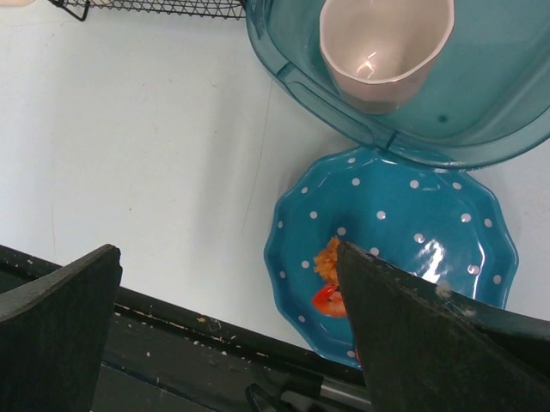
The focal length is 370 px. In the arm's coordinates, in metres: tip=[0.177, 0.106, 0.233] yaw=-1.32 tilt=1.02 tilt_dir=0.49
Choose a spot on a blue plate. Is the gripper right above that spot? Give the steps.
Blue plate: at (419, 215)
Spot straight below the gripper: (310, 245)
Gap right in the image ≈ 0.094 m
Gap up in the image ≈ 0.027 m
Image right, in the arm's axes = (cos(yaw), sin(yaw)) = (cos(-1.32), sin(-1.32)) = (0.248, -0.969)
Image up, in the arm's axes = (-sin(yaw), cos(yaw)) = (0.969, 0.248)
Move = gap right × image right + gap up × image up = 0.094 × (0.248, -0.969) + 0.027 × (0.969, 0.248) = (0.049, -0.084) m
Target = tip + move = (0.177, 0.106) + (0.049, -0.084) = (0.226, 0.022) m
Length of the move = √(0.049² + (-0.084)²) = 0.097 m
Lined up (within 0.02 m)? 0.097 ≥ 0.02, so no
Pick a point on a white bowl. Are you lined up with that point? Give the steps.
White bowl: at (384, 36)
Spot straight below the gripper: (310, 245)
Gap right in the image ≈ 0.070 m
Gap up in the image ≈ 0.176 m
Image right, in the arm's axes = (cos(yaw), sin(yaw)) = (cos(-1.32), sin(-1.32)) = (0.248, -0.969)
Image up, in the arm's axes = (-sin(yaw), cos(yaw)) = (0.969, 0.248)
Move = gap right × image right + gap up × image up = 0.070 × (0.248, -0.969) + 0.176 × (0.969, 0.248) = (0.188, -0.024) m
Target = tip + move = (0.177, 0.106) + (0.188, -0.024) = (0.365, 0.082) m
Length of the move = √(0.188² + (-0.024)²) = 0.190 m
Lined up (within 0.02 m)? 0.190 ≥ 0.02, so no
